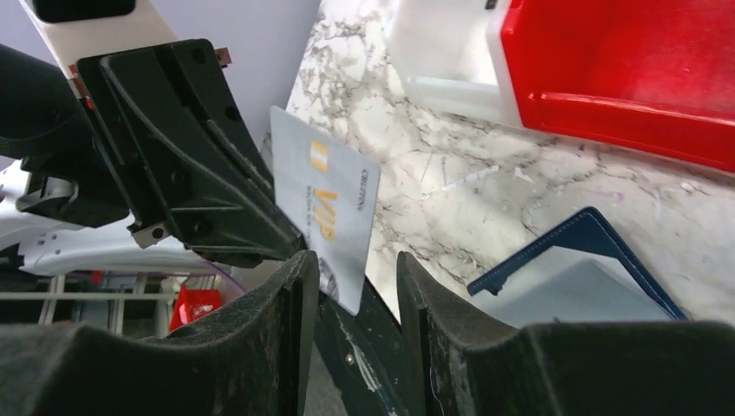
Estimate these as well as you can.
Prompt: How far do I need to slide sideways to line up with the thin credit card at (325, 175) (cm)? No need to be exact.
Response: Maybe 1 cm to the left.

